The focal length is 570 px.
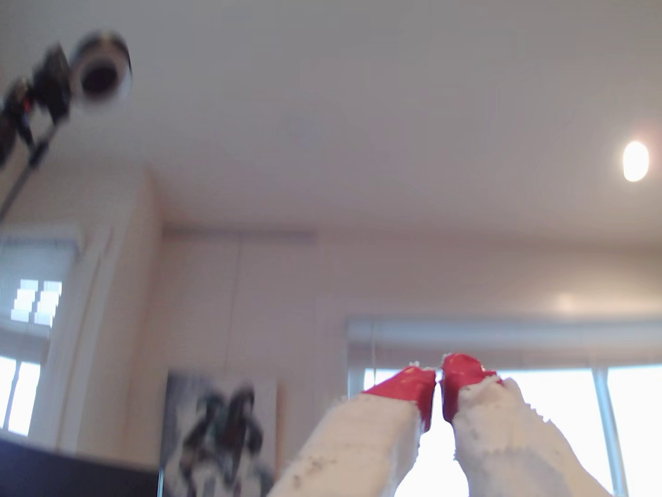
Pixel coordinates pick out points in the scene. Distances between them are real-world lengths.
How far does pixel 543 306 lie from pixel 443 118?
2.372 feet

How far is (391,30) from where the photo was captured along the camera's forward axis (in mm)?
1372

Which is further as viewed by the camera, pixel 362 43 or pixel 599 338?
pixel 599 338

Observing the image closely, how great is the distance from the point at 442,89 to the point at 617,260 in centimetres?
97.9

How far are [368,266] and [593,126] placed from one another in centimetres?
87.4

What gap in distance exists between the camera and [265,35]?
4.624 feet

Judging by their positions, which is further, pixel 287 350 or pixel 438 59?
pixel 287 350

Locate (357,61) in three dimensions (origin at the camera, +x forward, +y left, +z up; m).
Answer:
(1.458, -0.064, 0.505)

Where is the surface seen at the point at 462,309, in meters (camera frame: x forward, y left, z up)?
(1.799, -0.424, -0.199)

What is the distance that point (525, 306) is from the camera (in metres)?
1.795

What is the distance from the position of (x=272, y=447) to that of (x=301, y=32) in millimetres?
1146

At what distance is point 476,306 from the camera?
70.97 inches

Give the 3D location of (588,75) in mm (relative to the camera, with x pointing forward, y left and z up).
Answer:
(1389, -706, 494)

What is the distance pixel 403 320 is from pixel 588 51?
3.309 ft

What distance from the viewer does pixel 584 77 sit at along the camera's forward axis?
140.1 cm

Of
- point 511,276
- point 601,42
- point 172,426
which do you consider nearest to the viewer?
point 601,42

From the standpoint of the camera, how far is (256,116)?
162.2cm

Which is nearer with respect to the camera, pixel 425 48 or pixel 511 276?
pixel 425 48

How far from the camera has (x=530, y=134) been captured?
5.174ft

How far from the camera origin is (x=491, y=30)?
4.377 ft

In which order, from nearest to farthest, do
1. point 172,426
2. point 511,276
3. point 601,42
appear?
point 601,42 → point 172,426 → point 511,276

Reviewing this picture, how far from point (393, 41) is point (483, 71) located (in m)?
0.261

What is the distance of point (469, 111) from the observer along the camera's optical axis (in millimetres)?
1546
